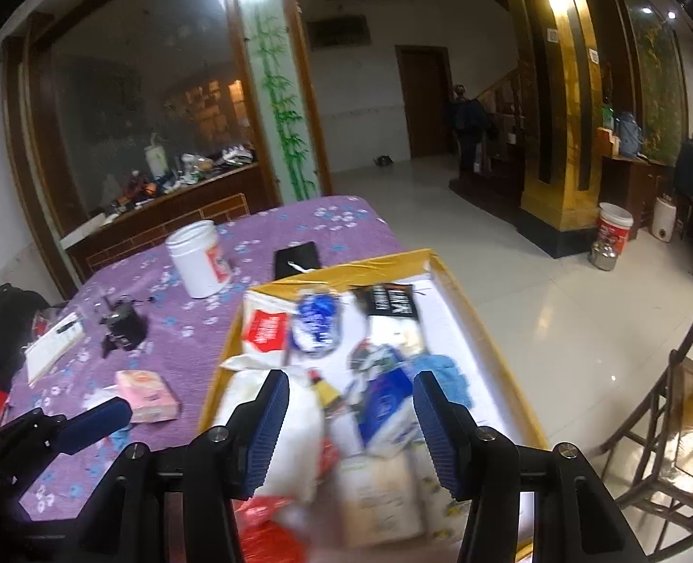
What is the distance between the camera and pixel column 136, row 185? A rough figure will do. 1.1m
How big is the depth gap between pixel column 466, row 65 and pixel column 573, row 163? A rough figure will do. 2.4m
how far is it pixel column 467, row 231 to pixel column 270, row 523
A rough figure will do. 2.3m
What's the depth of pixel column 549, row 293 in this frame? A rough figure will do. 1.4m
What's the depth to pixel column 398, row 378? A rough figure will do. 0.2m
